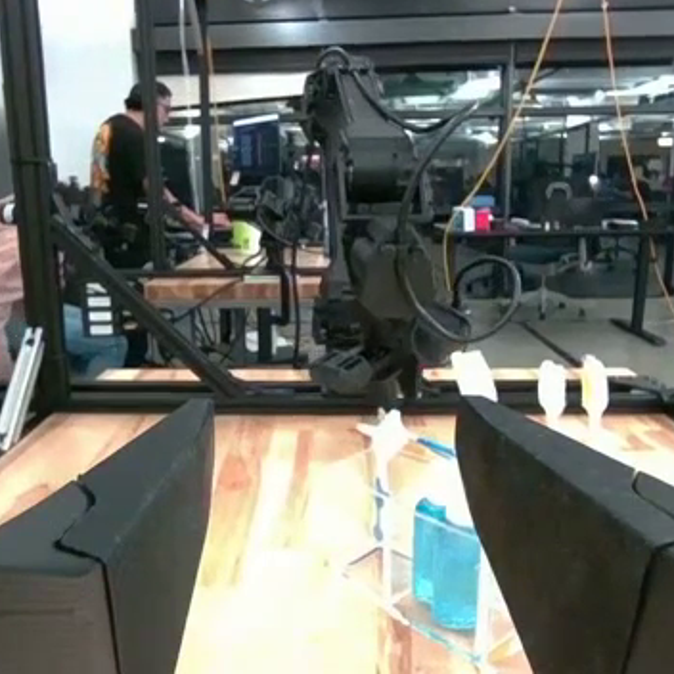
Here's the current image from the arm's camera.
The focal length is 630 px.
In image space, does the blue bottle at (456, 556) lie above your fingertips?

no

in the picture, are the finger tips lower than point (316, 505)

no

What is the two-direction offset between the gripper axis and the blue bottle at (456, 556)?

right: 89 mm, down: 203 mm

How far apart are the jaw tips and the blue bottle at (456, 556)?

approx. 301 mm

